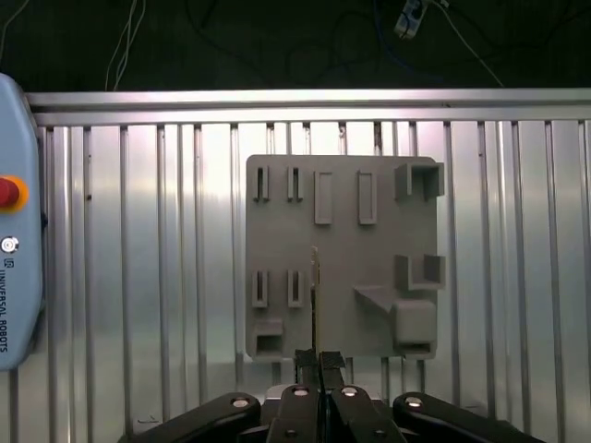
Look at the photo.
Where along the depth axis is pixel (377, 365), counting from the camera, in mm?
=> 399
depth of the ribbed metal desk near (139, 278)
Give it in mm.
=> 392
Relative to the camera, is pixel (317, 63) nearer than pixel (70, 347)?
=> no
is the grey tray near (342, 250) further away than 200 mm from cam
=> yes
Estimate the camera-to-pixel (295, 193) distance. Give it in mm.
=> 386
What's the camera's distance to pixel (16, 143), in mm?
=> 358
